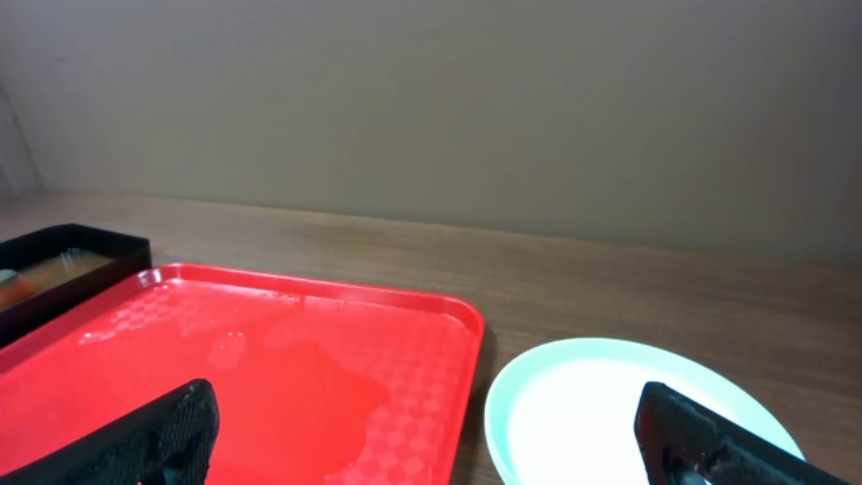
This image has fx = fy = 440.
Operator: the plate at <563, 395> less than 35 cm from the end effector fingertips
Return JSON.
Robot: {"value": true}
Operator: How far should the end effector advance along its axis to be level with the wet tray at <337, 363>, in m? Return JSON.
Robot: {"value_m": 0.224}
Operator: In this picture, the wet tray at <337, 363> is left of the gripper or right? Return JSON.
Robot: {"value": "left"}
